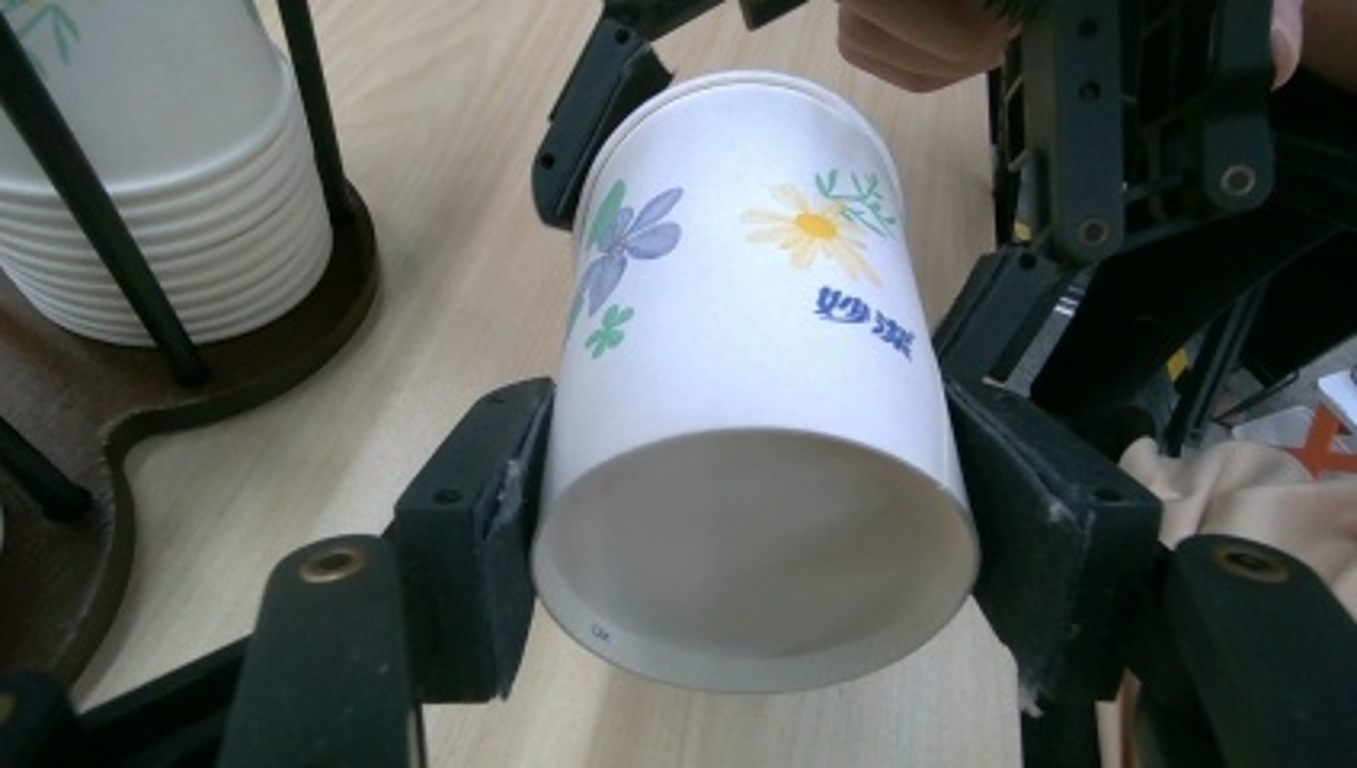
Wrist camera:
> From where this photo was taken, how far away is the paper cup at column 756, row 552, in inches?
Looks like 3.0 inches.
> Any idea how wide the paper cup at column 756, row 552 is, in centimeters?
Somewhere near 4.5 centimeters.
